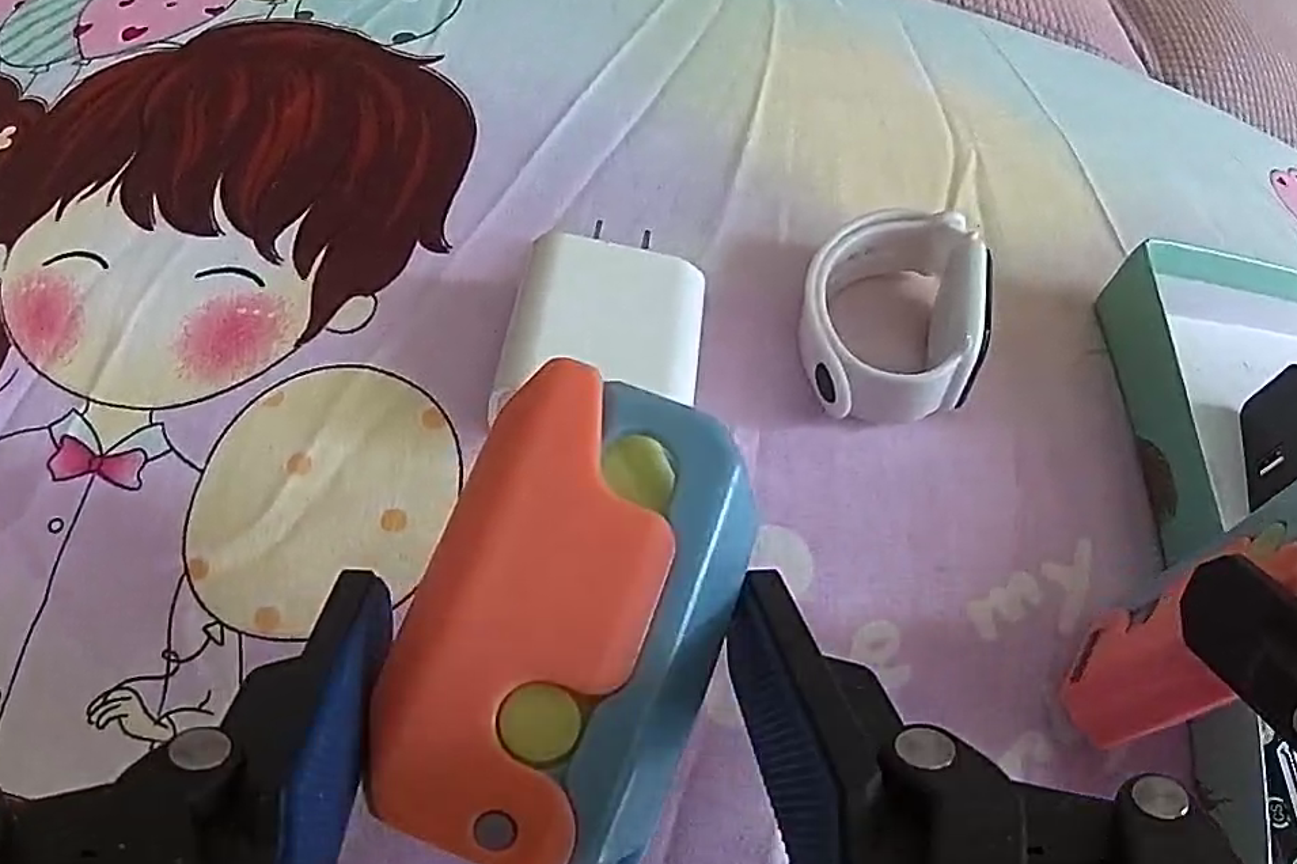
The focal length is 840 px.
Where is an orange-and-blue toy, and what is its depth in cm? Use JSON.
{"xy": [558, 643], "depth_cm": 10.2}
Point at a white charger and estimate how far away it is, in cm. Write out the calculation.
Pixel: (611, 306)
Opposite edges: (510, 324), (700, 347)
Span in the image = √((700 − 510)² + (347 − 324)²) = 191 px
Physical span ≈ 4.1 cm
Depth = focal length × physical span / span in the image = 840 × 4.1 / 191 = 18.0 cm
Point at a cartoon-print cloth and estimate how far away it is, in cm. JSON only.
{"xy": [114, 245], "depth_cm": 20.4}
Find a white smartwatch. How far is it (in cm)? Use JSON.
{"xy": [929, 245], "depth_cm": 20.6}
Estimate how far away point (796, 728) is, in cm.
8.8
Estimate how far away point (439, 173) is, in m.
0.23
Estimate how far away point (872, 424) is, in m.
0.20
